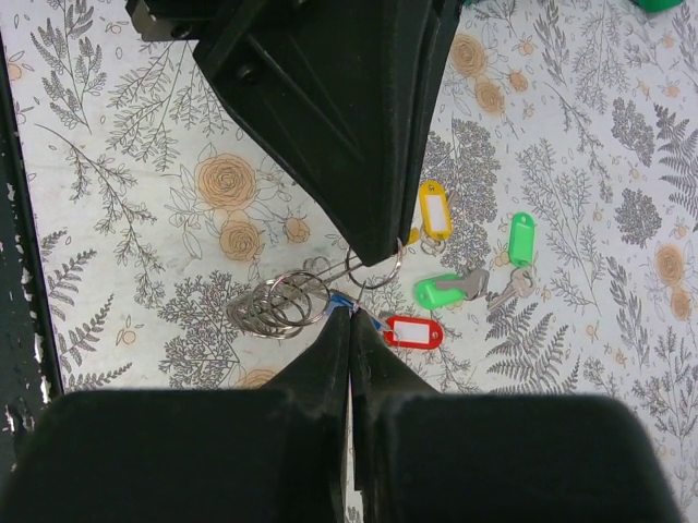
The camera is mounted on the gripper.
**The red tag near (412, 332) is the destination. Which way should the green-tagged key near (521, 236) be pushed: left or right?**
left

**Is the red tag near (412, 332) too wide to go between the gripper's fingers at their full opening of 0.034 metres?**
no

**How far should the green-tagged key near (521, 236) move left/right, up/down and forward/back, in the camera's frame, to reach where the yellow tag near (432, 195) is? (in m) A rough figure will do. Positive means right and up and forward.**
[-0.08, +0.03, -0.02]

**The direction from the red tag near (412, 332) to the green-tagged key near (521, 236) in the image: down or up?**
up

